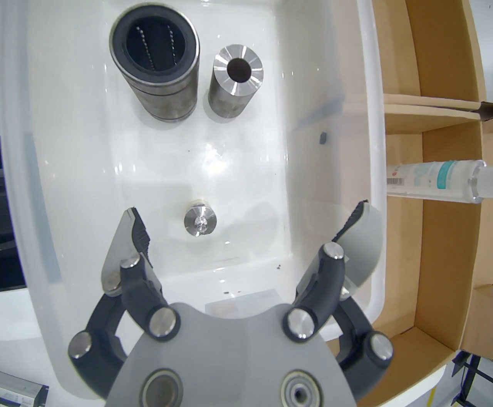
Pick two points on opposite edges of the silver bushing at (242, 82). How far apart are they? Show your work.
Actual size ≈ 3.7 cm
Edge pixels: (211, 77), (260, 86)
Size in the image = √((260 - 211)² + (86 - 77)²) = 50 px
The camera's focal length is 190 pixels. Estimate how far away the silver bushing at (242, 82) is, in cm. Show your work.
Distance = focal length · actual size / size in the image = 190 · 3.7 / 50 = 14.1 cm
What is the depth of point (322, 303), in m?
0.07
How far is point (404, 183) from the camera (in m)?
0.20
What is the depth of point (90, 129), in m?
0.15
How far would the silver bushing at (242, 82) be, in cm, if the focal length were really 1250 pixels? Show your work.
Distance = focal length · actual size / size in the image = 1250 · 3.7 / 50 = 92.5 cm
